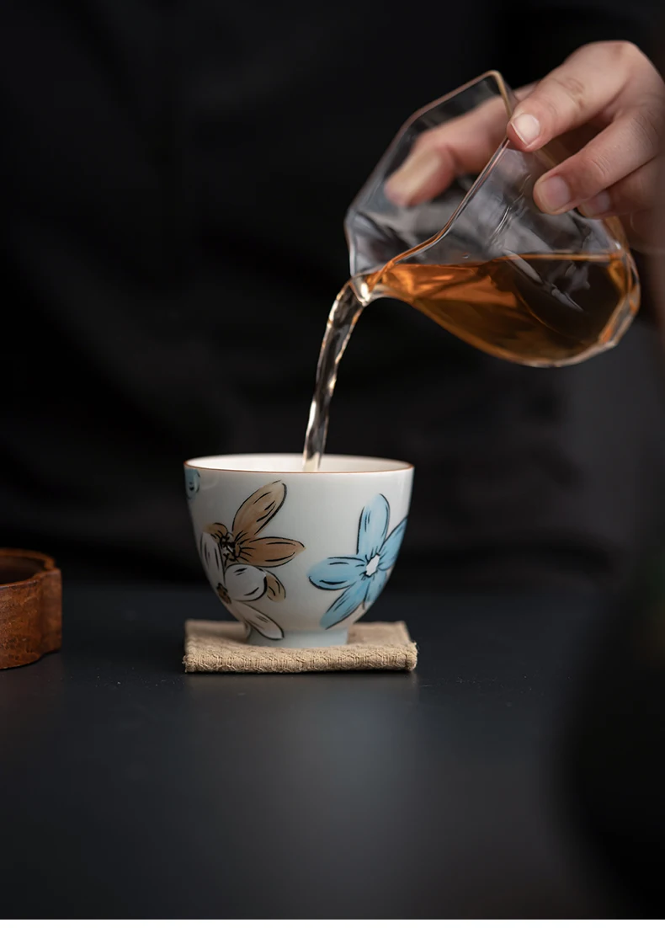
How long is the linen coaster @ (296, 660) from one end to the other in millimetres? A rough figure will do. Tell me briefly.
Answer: Maybe 74 mm.
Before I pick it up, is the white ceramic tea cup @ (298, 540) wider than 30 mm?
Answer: yep
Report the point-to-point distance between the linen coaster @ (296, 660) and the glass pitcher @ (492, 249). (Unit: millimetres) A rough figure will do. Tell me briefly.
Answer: Looks like 142 mm.
